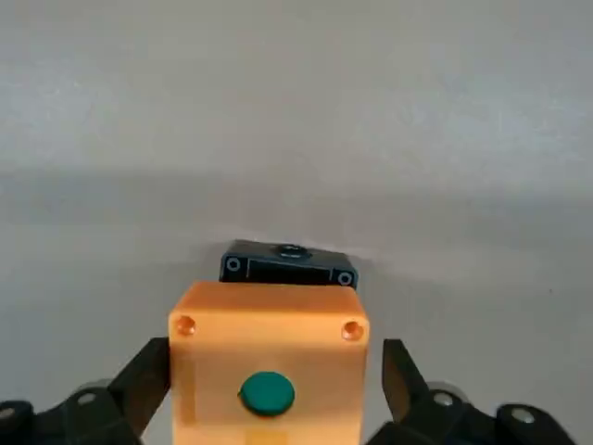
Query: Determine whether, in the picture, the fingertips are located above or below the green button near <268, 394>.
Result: In the picture, the fingertips are above the green button near <268, 394>.
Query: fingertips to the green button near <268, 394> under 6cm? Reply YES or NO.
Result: YES.
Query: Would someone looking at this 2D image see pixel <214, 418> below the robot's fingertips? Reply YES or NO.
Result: YES.
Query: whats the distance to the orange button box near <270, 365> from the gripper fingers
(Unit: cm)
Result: The gap is 2.2cm.
